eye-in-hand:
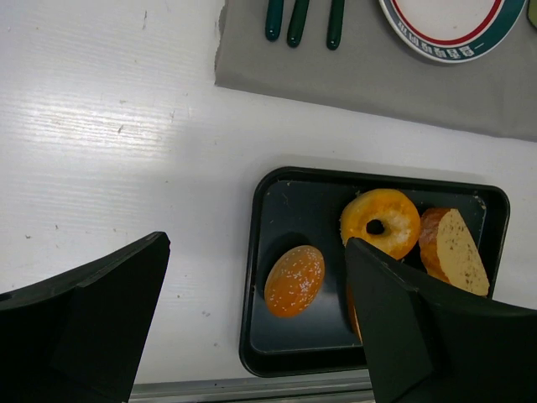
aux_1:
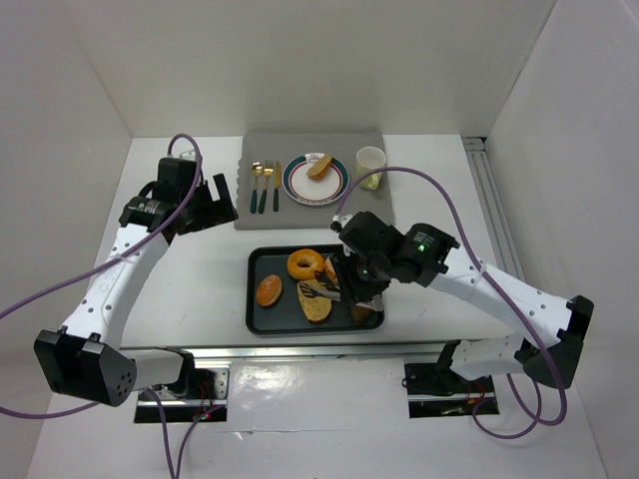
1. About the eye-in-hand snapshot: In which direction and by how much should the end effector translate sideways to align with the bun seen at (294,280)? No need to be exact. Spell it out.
three centimetres right
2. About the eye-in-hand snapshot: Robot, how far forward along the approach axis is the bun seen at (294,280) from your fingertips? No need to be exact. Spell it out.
seven centimetres
